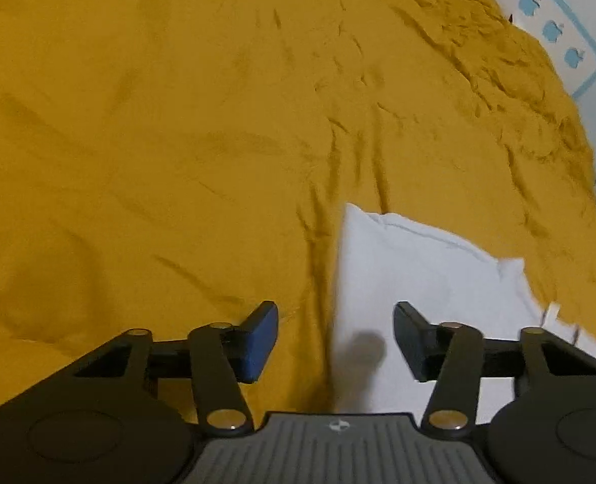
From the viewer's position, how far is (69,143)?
14.8cm

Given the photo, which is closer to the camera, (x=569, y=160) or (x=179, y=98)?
(x=179, y=98)

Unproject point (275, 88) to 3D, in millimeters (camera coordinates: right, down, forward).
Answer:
(-18, -114, 265)

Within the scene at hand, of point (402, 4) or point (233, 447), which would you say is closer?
point (233, 447)

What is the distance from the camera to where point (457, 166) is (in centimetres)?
39.7

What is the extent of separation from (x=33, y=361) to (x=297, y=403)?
0.369 ft

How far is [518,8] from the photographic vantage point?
1224 mm

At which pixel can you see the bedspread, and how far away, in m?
(160,110), 0.190 m

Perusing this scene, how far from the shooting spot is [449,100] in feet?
1.730

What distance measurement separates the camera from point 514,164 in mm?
547

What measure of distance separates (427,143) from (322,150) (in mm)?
176

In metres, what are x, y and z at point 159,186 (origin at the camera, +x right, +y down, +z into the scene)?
(-0.066, -0.025, 0.169)

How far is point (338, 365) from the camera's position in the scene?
0.578 ft

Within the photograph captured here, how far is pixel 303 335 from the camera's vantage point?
7.06 inches

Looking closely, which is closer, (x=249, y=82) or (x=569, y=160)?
(x=249, y=82)

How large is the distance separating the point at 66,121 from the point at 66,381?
5.34 inches

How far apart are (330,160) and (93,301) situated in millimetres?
182

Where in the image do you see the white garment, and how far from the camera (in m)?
(433, 282), 0.251 m

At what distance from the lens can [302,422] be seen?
0.063 metres
